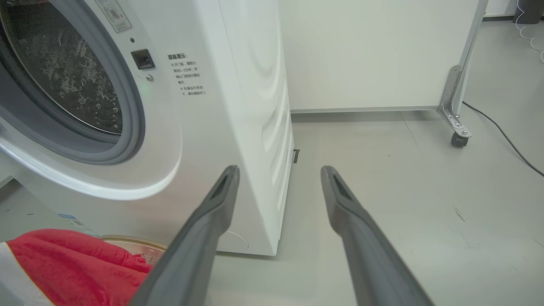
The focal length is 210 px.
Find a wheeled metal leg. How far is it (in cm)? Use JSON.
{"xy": [461, 135], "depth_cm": 65.5}
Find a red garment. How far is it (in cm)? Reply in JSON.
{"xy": [86, 272], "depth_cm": 28.3}
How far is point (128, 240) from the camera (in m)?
0.41
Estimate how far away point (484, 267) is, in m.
0.40
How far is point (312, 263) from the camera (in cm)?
46.0
